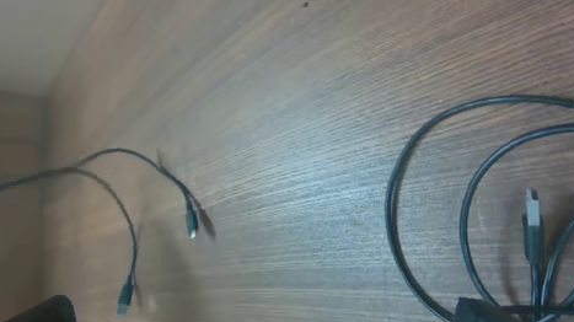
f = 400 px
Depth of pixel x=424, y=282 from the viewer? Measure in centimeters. I'd estimate 22.3 cm.
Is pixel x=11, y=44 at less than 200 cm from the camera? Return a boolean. True
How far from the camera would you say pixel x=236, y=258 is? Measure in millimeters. Around 347 mm.
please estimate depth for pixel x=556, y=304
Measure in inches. Estimated at 7.0 in.
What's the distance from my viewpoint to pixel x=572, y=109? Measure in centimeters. That's 18.0 cm.
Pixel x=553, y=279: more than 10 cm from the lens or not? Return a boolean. True
